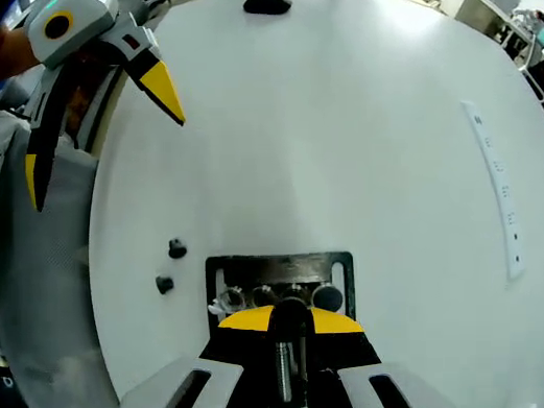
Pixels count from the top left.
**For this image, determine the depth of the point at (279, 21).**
Approx. 0.304 m

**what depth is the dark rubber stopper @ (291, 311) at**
Approx. 0.117 m

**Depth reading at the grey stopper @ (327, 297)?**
Approx. 0.128 m

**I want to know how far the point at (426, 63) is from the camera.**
Approx. 0.264 m

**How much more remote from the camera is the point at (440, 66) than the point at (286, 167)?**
Approx. 0.039 m

